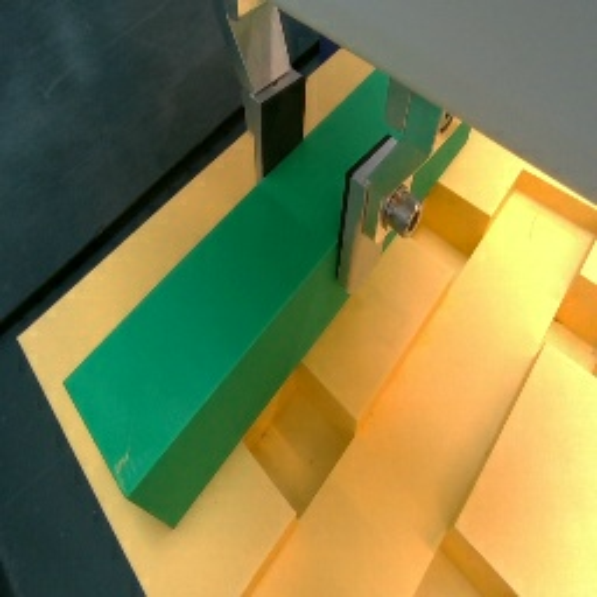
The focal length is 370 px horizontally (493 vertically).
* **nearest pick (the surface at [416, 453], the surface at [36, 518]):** The surface at [416, 453].
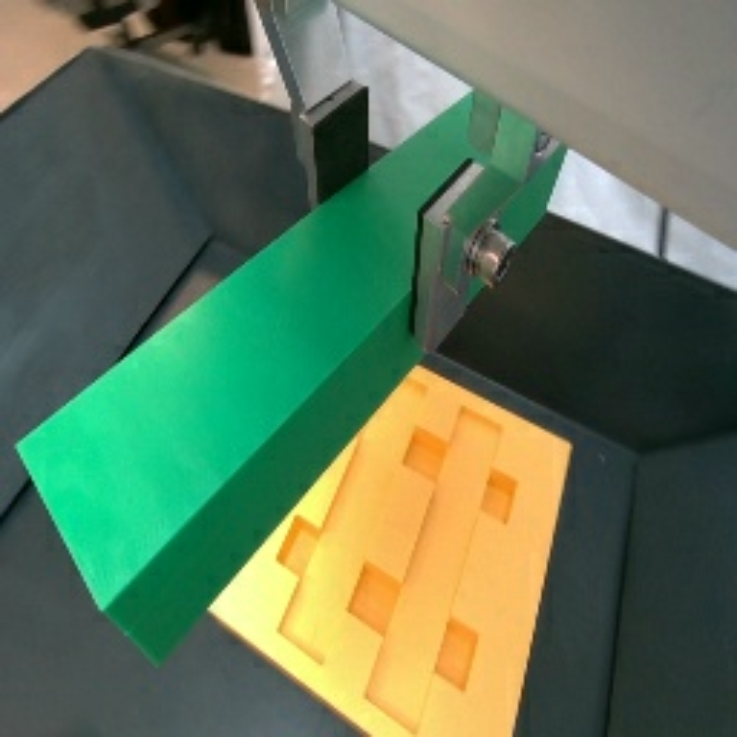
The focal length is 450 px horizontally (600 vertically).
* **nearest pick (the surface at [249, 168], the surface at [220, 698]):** The surface at [220, 698].
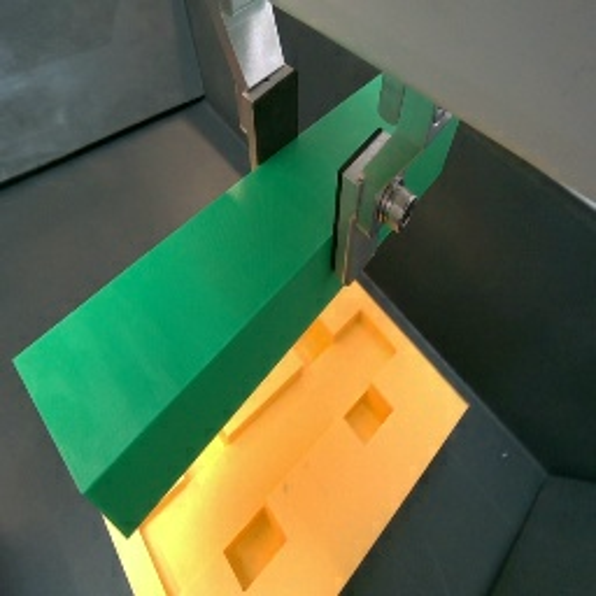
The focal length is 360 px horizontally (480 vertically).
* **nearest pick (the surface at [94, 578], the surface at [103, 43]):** The surface at [94, 578].
